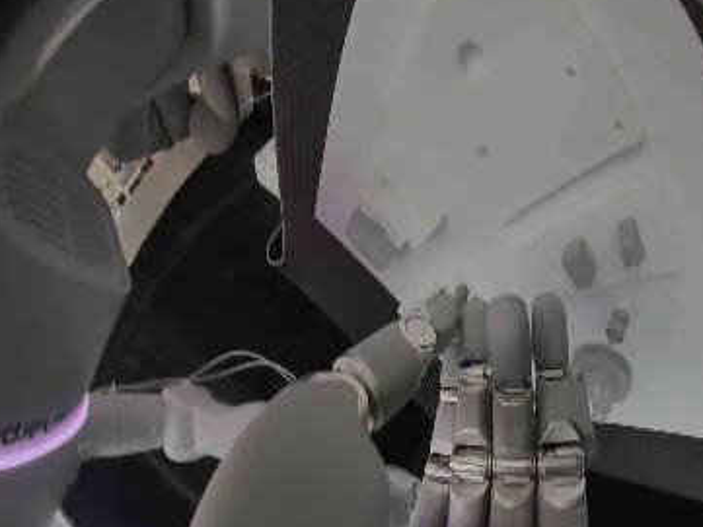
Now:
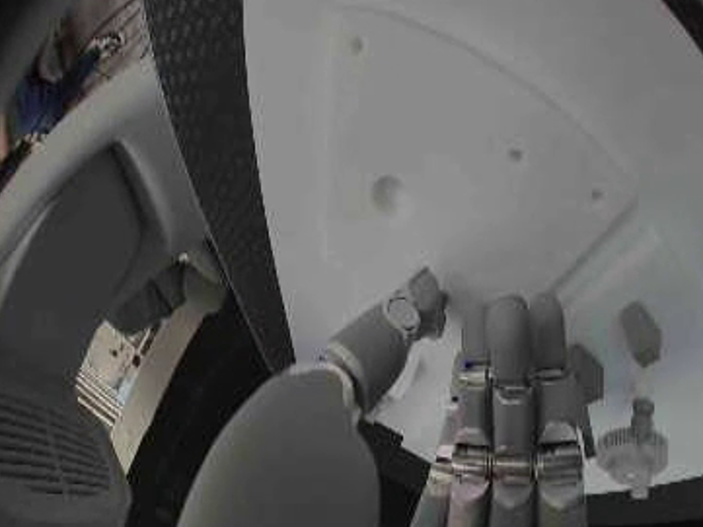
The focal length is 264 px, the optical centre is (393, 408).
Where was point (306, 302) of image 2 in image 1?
[354, 129]
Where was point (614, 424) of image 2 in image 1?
[591, 337]
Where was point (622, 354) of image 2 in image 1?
[612, 261]
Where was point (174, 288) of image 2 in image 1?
[179, 121]
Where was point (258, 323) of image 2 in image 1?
[288, 148]
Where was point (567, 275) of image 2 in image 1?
[584, 174]
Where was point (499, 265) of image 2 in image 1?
[536, 145]
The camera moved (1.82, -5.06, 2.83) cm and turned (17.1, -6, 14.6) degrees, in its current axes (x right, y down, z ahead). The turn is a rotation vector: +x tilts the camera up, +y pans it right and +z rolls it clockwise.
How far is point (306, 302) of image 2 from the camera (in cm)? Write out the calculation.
Same point in image 1: (354, 129)
Lens distortion: too large to triangulate
Depth ~ 19.7 cm
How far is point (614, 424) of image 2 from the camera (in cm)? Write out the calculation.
Same point in image 1: (591, 337)
Lens distortion: too large to triangulate
Depth ~ 15.1 cm
